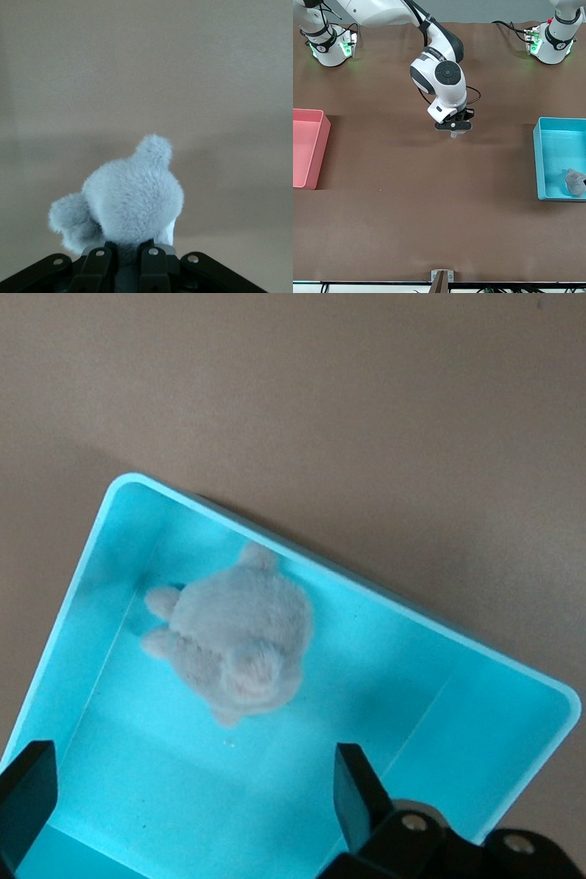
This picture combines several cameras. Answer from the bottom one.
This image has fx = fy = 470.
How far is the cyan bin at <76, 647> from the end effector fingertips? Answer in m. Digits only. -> 0.142
